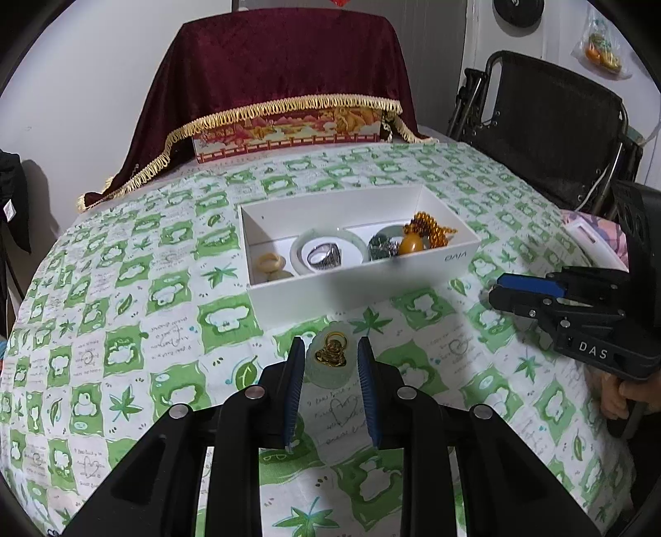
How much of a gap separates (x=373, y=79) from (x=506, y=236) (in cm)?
39.2

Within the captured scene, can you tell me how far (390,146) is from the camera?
0.45 metres

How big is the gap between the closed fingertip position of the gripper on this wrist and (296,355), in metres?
0.03

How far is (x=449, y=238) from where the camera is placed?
0.721ft

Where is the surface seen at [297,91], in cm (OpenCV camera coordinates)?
(-6.3, -35.4, 37.5)

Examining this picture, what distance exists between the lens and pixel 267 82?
34.5cm

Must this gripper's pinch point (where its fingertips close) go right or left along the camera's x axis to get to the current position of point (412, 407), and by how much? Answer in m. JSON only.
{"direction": "right", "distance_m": 0.025}

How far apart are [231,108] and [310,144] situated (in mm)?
185

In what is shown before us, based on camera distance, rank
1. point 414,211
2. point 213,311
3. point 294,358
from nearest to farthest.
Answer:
point 294,358, point 213,311, point 414,211

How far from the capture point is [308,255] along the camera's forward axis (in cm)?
21.9

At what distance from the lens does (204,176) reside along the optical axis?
1.083 ft

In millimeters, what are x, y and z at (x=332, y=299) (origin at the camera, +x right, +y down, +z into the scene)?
(1, 13, 172)

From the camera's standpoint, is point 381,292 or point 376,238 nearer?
point 381,292

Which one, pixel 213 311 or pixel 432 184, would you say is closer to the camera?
pixel 213 311

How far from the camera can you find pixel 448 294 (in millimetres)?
200

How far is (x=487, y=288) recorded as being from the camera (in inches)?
8.11

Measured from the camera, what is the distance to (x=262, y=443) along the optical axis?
0.06 meters

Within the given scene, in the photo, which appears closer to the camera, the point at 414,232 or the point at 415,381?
the point at 415,381

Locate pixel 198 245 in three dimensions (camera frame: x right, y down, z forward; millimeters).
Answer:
(-133, -36, 227)

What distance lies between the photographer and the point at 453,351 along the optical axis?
0.16 metres

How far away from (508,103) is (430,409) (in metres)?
0.92

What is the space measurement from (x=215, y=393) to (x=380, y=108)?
1.789 feet

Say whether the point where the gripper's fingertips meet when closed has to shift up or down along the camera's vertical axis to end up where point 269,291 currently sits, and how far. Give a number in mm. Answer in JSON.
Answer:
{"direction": "up", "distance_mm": 29}

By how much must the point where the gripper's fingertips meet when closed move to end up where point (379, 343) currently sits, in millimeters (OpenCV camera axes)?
(33, 7, 37)

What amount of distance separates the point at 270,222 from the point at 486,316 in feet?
0.67

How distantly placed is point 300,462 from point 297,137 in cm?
51.9

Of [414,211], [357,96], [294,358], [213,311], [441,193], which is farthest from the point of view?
[357,96]
